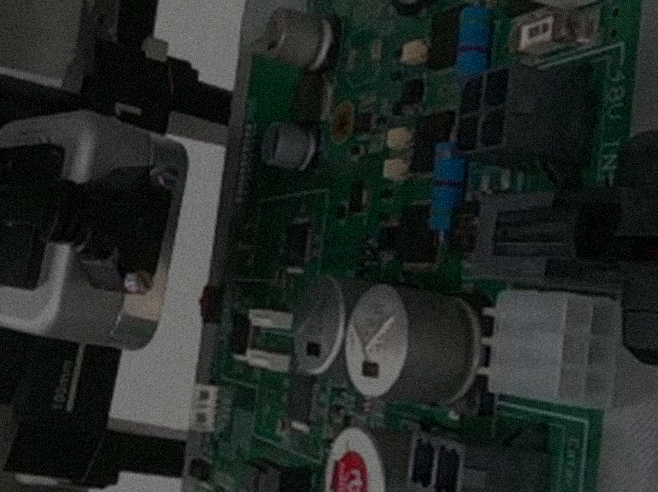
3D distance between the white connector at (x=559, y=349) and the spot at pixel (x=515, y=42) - 0.06 metres
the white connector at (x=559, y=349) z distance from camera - 0.12 metres
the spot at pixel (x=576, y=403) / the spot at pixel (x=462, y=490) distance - 0.02 metres
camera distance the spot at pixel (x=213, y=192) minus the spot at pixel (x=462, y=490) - 0.52 metres
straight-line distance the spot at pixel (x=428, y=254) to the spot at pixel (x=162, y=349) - 0.57 metres
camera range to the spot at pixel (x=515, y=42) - 0.15 metres
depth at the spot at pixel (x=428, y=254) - 0.16 metres
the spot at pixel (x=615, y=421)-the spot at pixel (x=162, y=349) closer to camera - The spot at pixel (x=615, y=421)
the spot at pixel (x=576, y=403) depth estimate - 0.12 metres
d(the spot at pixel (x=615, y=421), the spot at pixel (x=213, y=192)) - 0.54 metres
